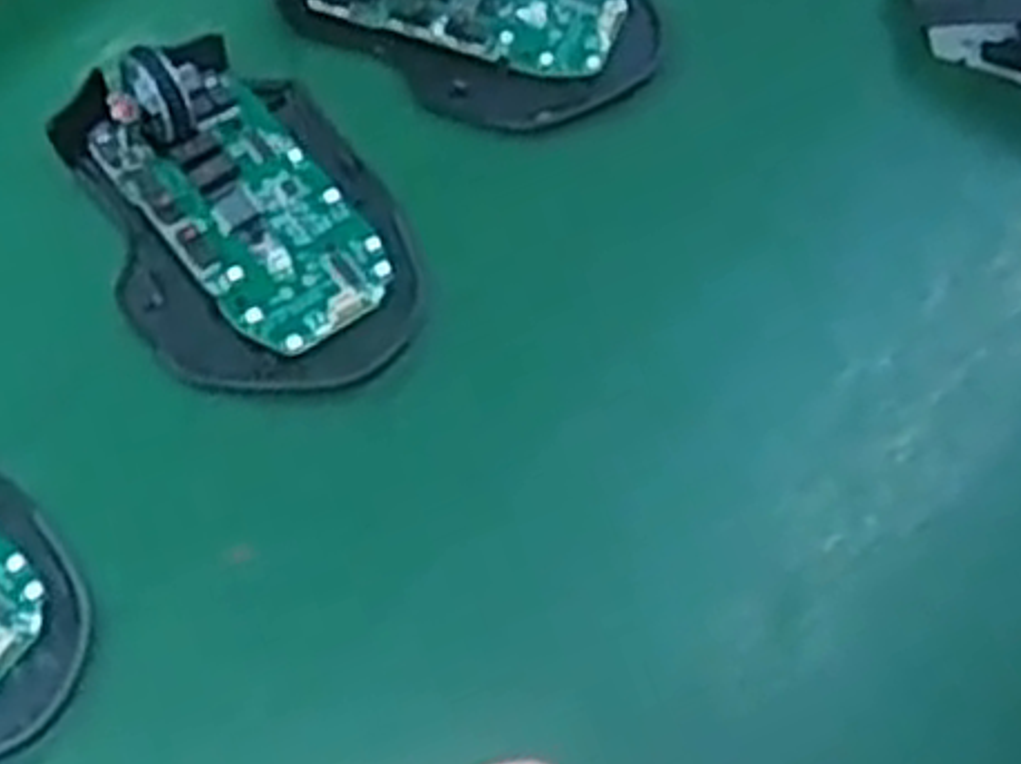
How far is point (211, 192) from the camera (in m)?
0.419
